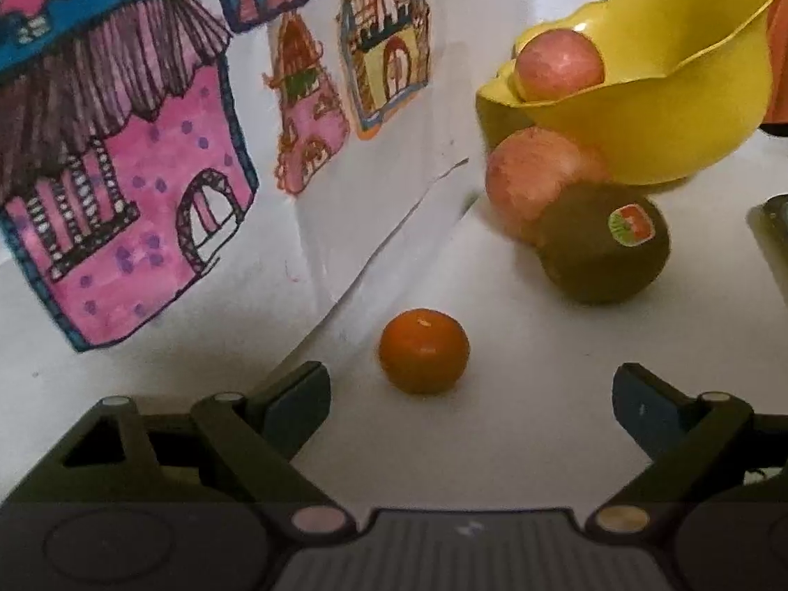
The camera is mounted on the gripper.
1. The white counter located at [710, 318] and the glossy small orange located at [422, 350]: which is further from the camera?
The white counter
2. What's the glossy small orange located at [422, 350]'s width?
3.4 centimetres
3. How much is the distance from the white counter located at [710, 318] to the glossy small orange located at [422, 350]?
13.7 centimetres
